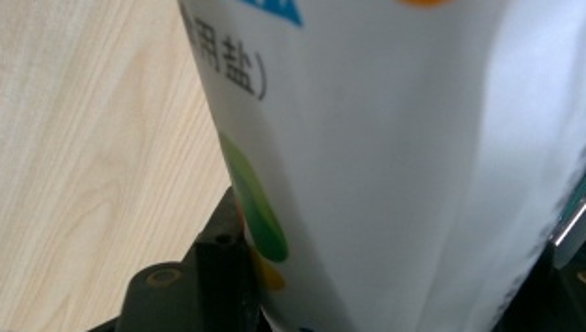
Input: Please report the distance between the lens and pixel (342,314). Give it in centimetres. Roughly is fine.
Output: 7
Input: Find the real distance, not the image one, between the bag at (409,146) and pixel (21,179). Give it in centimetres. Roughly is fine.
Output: 20
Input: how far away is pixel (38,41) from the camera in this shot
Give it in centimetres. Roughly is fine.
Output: 17
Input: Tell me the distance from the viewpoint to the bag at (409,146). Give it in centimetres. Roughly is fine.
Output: 5
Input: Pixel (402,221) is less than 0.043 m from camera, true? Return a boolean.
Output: False
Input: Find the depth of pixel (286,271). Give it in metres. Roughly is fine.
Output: 0.07
